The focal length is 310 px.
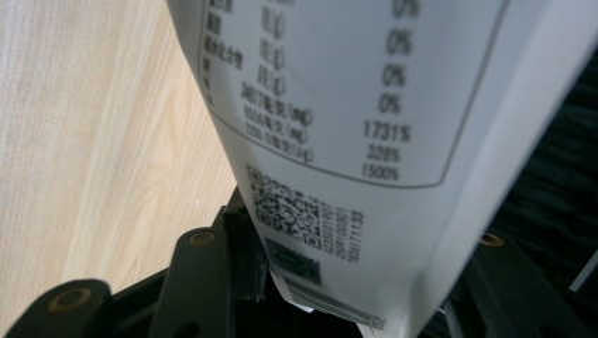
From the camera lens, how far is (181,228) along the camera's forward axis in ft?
1.06

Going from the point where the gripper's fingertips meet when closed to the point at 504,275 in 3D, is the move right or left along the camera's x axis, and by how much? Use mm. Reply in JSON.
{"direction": "right", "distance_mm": 32}

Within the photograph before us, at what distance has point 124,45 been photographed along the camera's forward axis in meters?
0.18

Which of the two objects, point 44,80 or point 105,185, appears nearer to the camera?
point 44,80

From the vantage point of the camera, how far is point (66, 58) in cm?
15.3

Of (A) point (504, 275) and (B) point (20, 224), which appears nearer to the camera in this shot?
(A) point (504, 275)

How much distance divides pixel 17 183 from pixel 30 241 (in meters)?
0.04

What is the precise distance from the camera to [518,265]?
6.3 centimetres

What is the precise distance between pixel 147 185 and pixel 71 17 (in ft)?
0.43

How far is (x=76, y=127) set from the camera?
174 millimetres

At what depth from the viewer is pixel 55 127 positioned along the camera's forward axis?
0.16 meters

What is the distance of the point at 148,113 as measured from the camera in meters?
0.22

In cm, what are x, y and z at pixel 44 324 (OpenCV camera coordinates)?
(-4.3, 2.6, 5.2)

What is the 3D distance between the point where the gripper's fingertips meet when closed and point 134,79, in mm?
153

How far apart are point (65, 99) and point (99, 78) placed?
0.02 meters

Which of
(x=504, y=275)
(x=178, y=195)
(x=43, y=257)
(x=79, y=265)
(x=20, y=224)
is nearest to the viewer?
(x=504, y=275)

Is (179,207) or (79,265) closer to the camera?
(79,265)

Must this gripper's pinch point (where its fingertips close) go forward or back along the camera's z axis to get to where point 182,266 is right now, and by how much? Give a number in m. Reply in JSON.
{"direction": "back", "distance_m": 0.049}

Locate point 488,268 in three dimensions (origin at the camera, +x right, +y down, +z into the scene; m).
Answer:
(0.039, 0.020, 0.063)

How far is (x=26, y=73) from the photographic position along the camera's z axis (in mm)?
141

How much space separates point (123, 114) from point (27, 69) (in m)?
0.06

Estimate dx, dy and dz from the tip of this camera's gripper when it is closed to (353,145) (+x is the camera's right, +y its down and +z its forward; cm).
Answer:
(0.0, -1.2, -6.3)

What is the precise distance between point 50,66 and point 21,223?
0.09 metres

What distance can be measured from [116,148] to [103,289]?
6.71 inches

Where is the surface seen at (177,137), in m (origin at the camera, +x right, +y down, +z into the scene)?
(-0.100, -0.027, 0.253)

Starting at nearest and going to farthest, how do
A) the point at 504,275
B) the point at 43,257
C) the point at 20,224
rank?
the point at 504,275, the point at 20,224, the point at 43,257

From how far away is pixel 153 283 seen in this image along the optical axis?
69 mm
